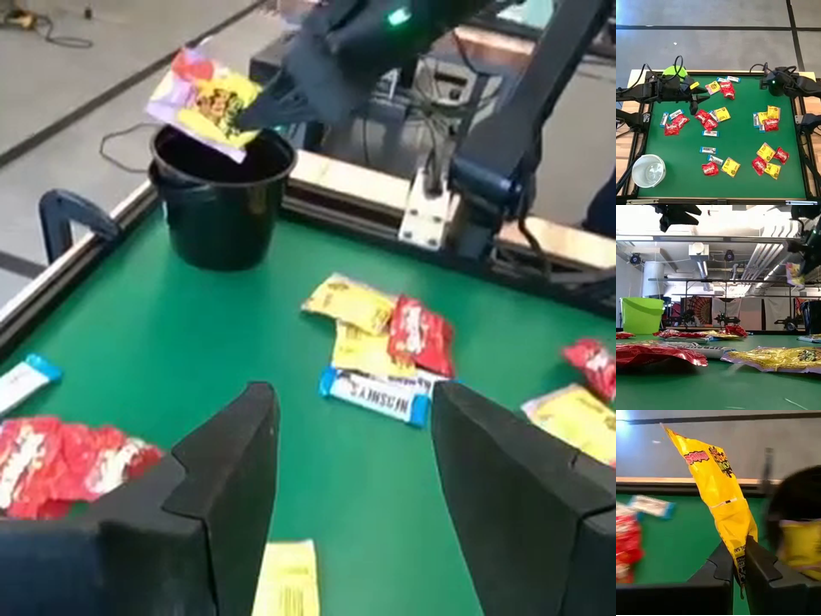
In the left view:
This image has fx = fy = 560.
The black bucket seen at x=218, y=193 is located 42.9 centimetres from the end effector's fingertips.
